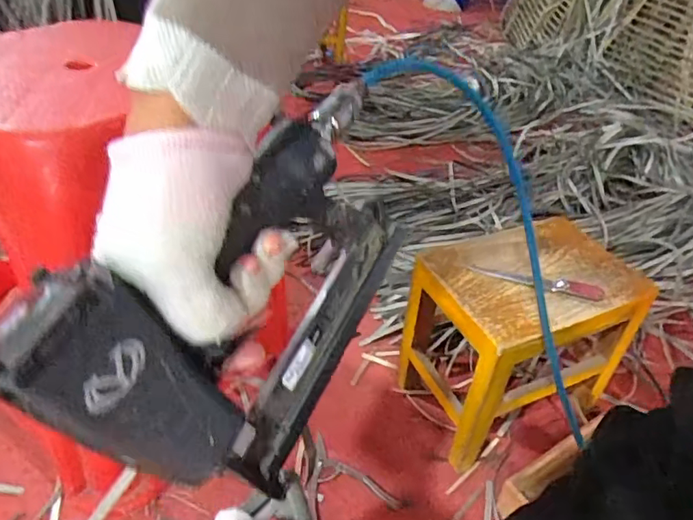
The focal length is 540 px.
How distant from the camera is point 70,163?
509mm

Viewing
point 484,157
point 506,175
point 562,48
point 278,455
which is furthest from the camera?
point 562,48

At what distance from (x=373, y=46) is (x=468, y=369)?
1.702 meters

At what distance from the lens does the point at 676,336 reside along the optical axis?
107.0 centimetres

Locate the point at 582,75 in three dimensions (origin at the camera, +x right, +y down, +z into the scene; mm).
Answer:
(927, -724, 2116)

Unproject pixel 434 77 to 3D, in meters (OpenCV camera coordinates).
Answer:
(0.339, -0.703, 2.093)

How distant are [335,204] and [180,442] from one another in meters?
0.161

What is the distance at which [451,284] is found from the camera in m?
0.734

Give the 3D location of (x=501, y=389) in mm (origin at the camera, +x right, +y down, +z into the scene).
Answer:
(207, 173, 723)

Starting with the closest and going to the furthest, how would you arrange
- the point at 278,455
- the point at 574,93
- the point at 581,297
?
the point at 278,455, the point at 581,297, the point at 574,93

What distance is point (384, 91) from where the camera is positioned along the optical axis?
6.248 feet

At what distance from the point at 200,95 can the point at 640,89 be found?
227.0 centimetres

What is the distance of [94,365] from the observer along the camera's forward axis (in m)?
0.210

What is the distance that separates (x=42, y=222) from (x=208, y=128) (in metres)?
0.377

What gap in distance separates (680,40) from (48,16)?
216.1cm

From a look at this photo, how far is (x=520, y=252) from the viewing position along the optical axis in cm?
78.8

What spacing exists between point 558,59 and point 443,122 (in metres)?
0.787

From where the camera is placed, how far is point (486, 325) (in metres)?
0.671

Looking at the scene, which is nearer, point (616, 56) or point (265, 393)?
point (265, 393)

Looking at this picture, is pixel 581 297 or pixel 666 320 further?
pixel 666 320

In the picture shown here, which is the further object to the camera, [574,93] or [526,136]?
[574,93]

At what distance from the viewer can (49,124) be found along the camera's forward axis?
672 millimetres

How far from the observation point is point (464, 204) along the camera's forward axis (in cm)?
130.3
